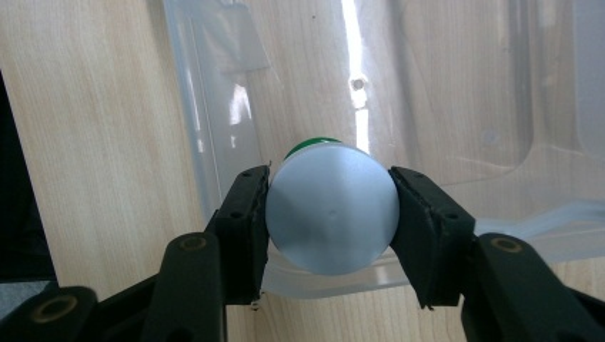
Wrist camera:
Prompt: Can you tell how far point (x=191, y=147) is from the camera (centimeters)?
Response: About 19.8cm from the camera.

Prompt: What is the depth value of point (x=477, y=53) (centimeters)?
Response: About 19.1cm.

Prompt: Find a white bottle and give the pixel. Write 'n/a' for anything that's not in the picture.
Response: (x=331, y=214)

